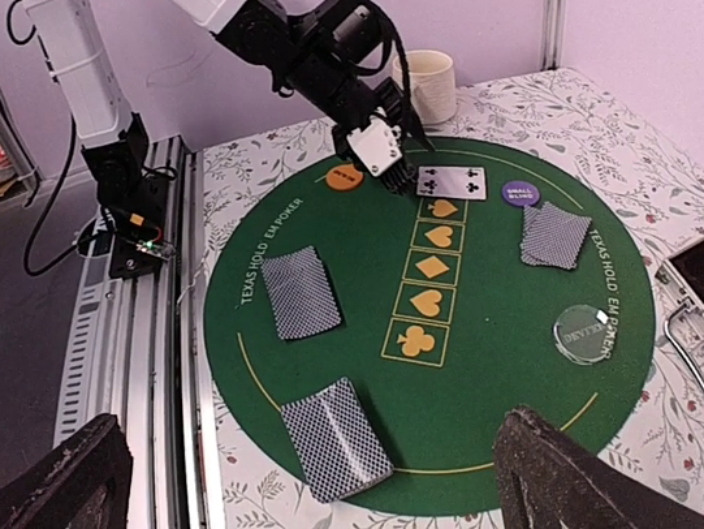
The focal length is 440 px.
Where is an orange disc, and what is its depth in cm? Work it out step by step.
Position in the image: (344, 177)
Edge pixels: (325, 177), (363, 177)
Span in pixels = 363 - 325 = 38 px
Actual span ≈ 4.9 cm
Depth = focal length × actual span / span in pixels = 440 × 4.9 / 38 = 56.7 cm
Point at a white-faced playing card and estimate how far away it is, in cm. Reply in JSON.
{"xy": [448, 183], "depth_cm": 53.1}
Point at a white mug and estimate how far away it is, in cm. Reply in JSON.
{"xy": [436, 106], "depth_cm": 61.9}
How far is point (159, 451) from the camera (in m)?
0.341
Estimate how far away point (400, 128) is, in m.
0.471
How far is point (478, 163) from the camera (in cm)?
55.4
